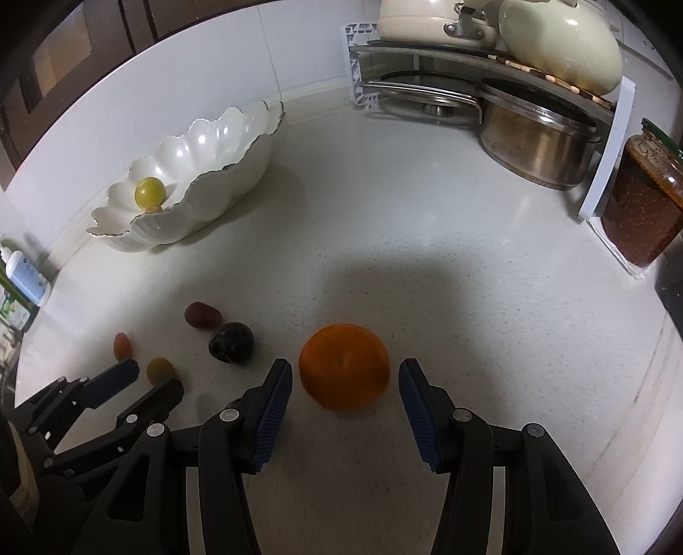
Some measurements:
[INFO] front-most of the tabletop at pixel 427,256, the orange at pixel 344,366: The orange.
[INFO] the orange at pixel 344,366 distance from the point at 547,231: 21.7 cm.
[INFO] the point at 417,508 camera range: 9.7 cm.
